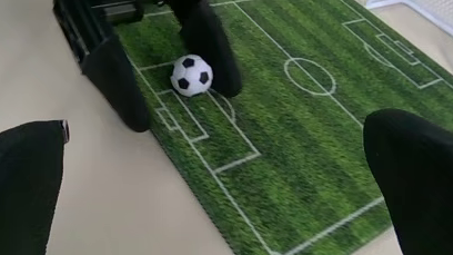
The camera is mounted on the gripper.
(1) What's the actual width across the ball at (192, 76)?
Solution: 2.2 cm, roughly.
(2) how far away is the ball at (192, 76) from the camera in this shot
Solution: Close to 23.4 cm.
